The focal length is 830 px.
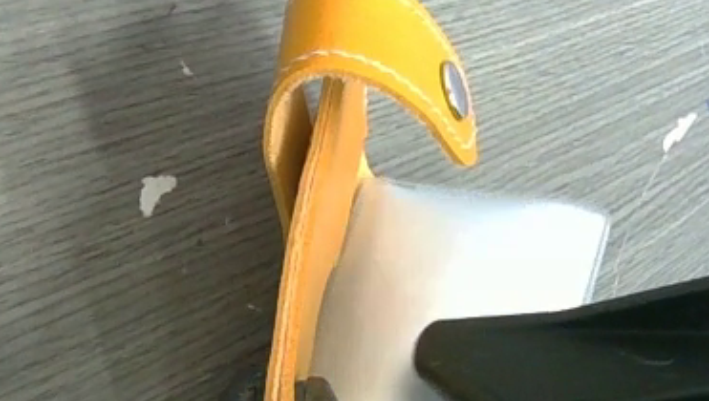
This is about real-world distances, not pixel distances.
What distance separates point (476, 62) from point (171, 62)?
10.3cm

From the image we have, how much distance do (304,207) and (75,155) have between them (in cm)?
6.5

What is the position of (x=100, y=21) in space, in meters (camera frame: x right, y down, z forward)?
(-0.051, -0.035, 0.165)

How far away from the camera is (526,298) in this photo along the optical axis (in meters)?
0.18

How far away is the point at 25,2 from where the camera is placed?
154mm

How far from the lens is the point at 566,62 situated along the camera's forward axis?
279 mm

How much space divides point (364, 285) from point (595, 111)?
0.474 ft

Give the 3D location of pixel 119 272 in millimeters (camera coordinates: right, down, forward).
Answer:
(-49, 15, 167)

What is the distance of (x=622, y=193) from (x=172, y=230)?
188mm

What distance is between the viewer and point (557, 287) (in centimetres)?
18.6

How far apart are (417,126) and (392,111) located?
11mm

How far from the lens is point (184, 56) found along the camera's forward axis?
17.8 cm

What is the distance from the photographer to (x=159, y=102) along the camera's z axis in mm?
174

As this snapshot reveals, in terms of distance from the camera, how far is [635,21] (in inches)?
12.16

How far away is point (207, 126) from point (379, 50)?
73 millimetres

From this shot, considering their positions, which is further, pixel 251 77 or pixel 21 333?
pixel 251 77

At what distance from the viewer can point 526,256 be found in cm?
18.6

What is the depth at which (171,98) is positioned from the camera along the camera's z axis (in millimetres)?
176

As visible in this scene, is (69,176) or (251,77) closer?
(69,176)

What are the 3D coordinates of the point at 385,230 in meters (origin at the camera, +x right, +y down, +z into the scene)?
(0.006, 0.007, 0.185)
